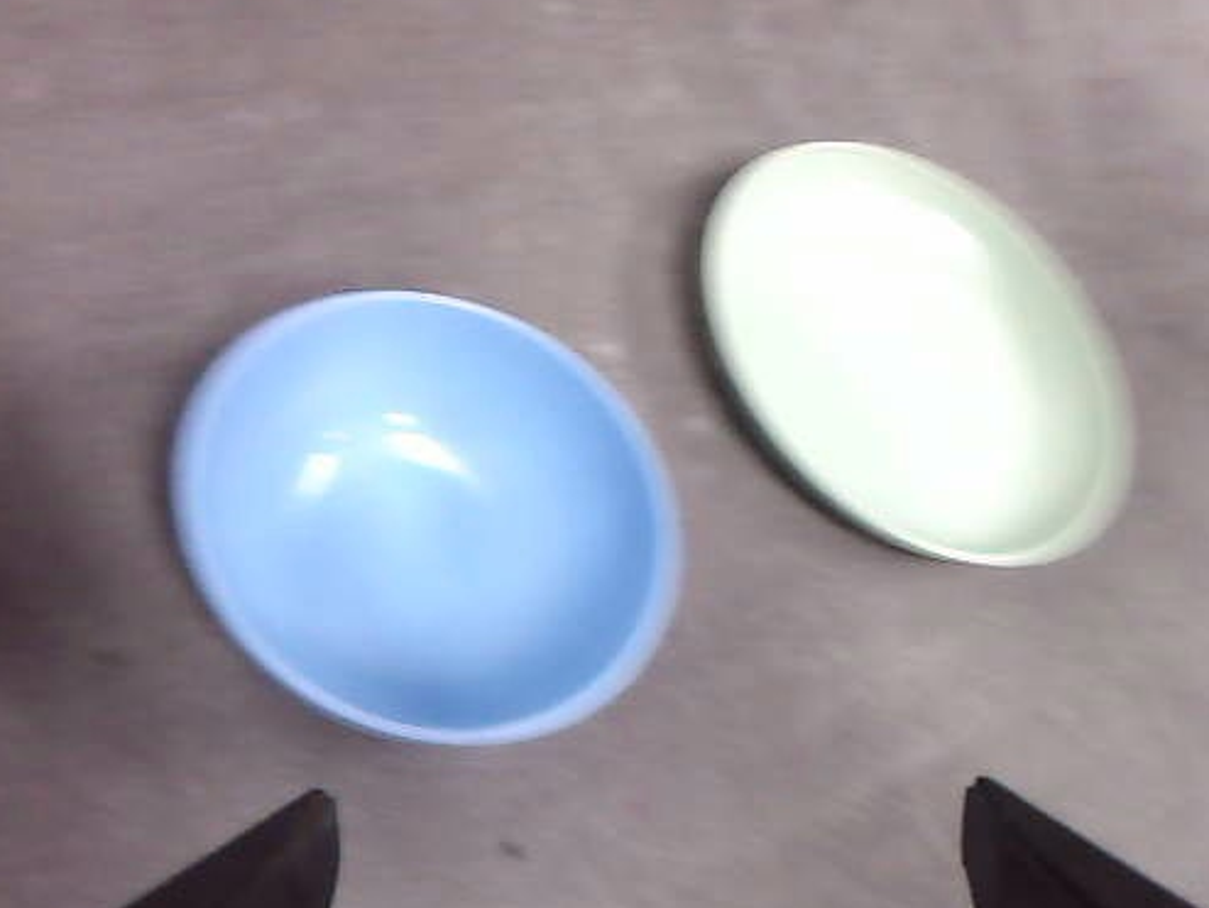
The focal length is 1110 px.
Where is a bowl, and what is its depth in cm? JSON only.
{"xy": [427, 517], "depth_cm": 35.7}
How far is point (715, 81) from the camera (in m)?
0.511
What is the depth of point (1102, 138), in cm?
62.4
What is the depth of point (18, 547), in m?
0.311
